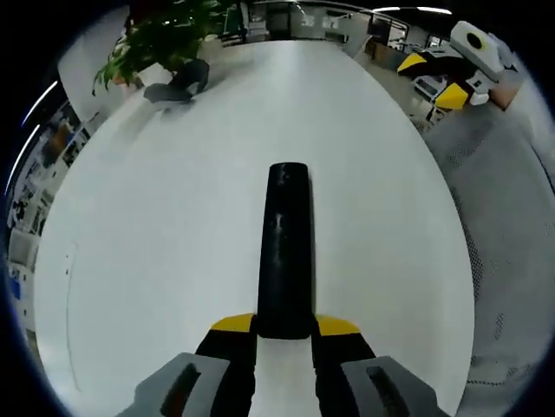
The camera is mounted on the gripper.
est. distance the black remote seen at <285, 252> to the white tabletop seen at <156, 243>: 5.3 inches
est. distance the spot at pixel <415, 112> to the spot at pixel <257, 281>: 100.5 inches
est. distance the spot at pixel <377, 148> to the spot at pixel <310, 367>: 9.6 inches
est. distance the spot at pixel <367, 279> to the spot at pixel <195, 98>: 17.7 inches
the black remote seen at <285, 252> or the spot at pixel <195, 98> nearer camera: The black remote seen at <285, 252>
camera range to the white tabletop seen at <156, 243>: 5.9 inches
